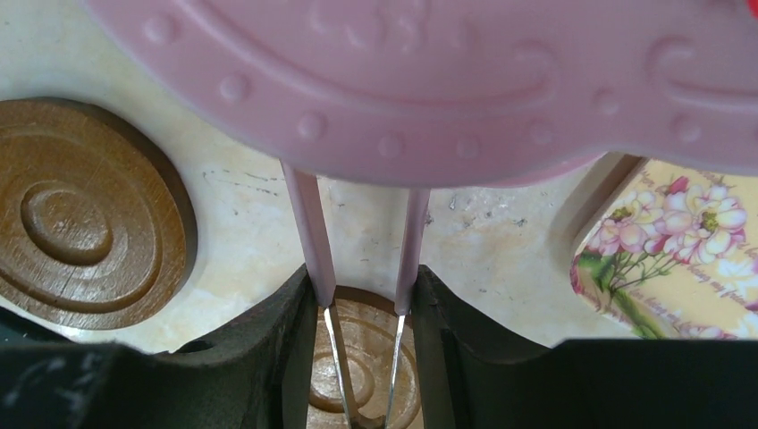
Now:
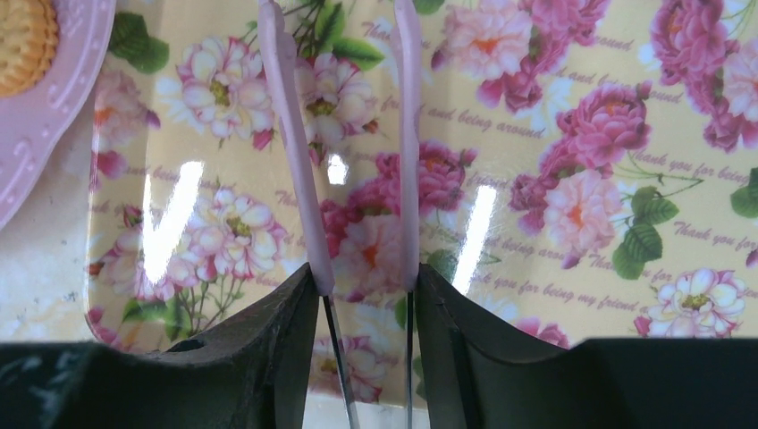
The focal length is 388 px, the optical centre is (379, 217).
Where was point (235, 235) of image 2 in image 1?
[700, 226]
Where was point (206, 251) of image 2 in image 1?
[666, 230]
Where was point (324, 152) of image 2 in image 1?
out of view
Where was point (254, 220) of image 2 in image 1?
[726, 221]
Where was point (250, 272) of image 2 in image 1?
[689, 259]
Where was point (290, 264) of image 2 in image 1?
[726, 265]
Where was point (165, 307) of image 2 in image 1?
[599, 260]
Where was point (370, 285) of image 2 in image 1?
out of view
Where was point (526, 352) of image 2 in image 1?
on the gripper
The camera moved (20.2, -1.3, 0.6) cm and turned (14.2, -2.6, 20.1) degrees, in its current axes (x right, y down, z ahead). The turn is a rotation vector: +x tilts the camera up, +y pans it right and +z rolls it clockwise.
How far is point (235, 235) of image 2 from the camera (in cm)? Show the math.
Match in image 1: (700, 226)
Lens distortion: small
Without the rotation = (700, 226) rotated by (-14.2, 2.6, -20.1) degrees = (730, 204)
Parallax in x = 730 − 235 = 495 px
Pixels from centre = 730 − 379 = 351 px
Depth = (focal length × move right − pixels from centre × move ahead) / parallax = (388 × 20.2 − 351 × 0.6) / 495 = (7837.6 − 210.6) / 495 = 7627 / 495 = 15.4 cm
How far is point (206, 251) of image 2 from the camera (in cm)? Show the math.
Match in image 1: (666, 230)
Lens distortion: small
Without the rotation = (666, 230) rotated by (-14.2, 2.6, -20.1) degrees = (699, 220)
Parallax in x = 699 − 206 = 493 px
Pixels from centre = 699 − 379 = 320 px
Depth = (focal length × move right − pixels from centre × move ahead) / parallax = (388 × 20.2 − 320 × 0.6) / 493 = (7837.6 − 192) / 493 = 7645.6 / 493 = 15.5 cm
